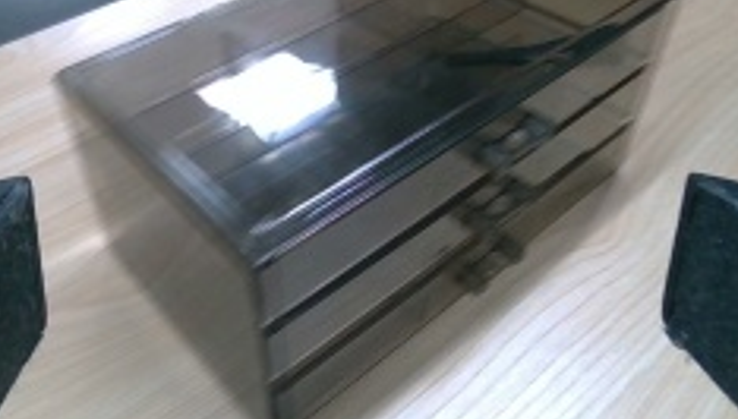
### how far is it pixel (175, 39) to pixel (291, 190)
[A] 0.185 m
[B] 0.109 m
B

### What is the depth value of pixel (575, 162)?
[A] 0.325 m
[B] 0.589 m
A

### Please tell me the depth of pixel (518, 193) as seen from the camera.
[A] 0.149 m
[B] 1.188 m
[C] 0.297 m
[D] 0.594 m
C

